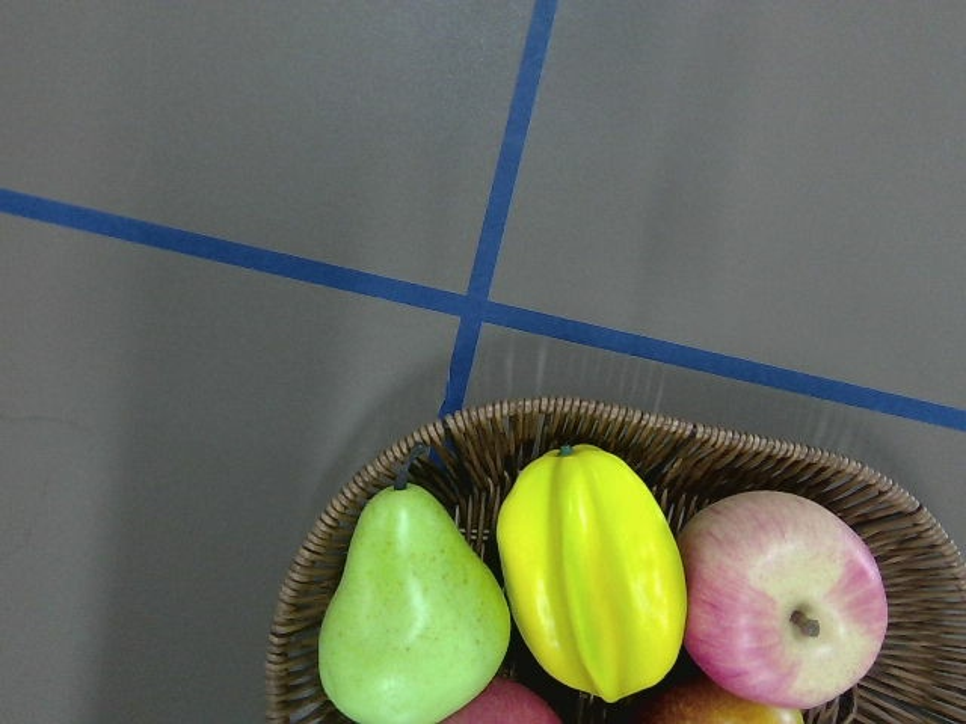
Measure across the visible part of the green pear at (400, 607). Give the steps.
Actual size ≈ 6.7 cm
Opposite edges: (339, 586), (505, 645)
Size in pixels = √((505 − 339)² + (645 − 586)²) = 176 px
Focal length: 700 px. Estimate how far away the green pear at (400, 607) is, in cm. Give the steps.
Depth = focal length × actual size ÷ size in pixels = 700 × 6.7 ÷ 176 = 26.6 cm
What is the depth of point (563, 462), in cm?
27.7
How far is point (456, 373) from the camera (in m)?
0.322
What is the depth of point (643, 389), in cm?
32.9
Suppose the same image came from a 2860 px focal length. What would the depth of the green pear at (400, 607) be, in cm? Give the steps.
Depth = focal length × actual size ÷ size in pixels = 2860 × 6.7 ÷ 176 = 108.9 cm
